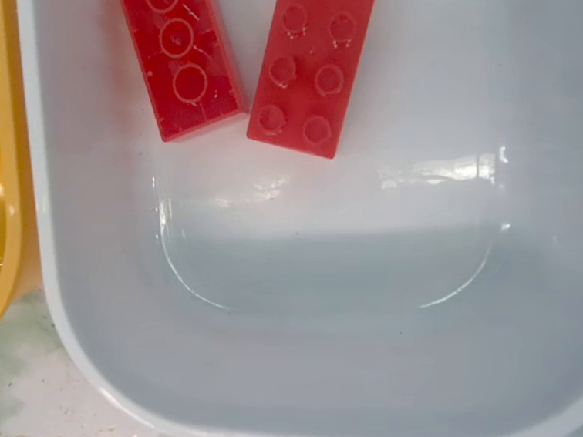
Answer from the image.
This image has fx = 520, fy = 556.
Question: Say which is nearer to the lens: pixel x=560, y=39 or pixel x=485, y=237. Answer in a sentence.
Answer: Comparing how far pixel x=560, y=39 and pixel x=485, y=237 are from the camera, the nearer is pixel x=560, y=39.

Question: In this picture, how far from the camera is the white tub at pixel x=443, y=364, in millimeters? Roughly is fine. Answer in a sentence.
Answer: Relative to the camera, the white tub at pixel x=443, y=364 sits at a depth of 190 millimeters.

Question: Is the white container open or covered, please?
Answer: Open

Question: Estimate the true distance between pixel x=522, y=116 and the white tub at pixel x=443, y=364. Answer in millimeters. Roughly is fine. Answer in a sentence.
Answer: As the crow flies, pixel x=522, y=116 to the white tub at pixel x=443, y=364 is 82 millimeters.

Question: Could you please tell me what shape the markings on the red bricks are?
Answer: Circles

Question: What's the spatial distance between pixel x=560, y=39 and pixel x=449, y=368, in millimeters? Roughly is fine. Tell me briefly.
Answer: distance from pixel x=560, y=39 to pixel x=449, y=368 is roughly 101 millimeters

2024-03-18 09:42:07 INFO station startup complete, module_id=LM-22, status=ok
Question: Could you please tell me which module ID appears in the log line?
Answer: LM-22

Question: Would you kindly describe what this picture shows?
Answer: Two red toy bricks lie in a shiny white container, with part of a yellow object visible at the left edge.

